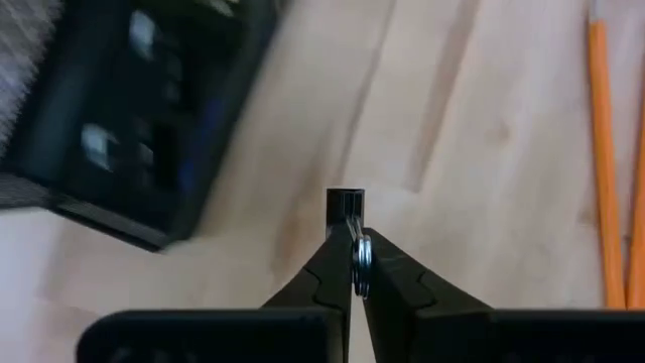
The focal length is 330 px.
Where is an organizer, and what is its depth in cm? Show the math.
Pixel: (122, 112)
Edge pixels: (40, 64), (228, 140)
Apparent size = √((228 - 40)² + (140 - 64)²) = 203 px
Real size ≈ 10.9 cm
Distance = focal length × real size / apparent size = 330 × 10.9 / 203 = 17.7 cm
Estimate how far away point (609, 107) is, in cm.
17.9
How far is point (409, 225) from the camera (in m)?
0.179
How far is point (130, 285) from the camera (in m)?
0.175
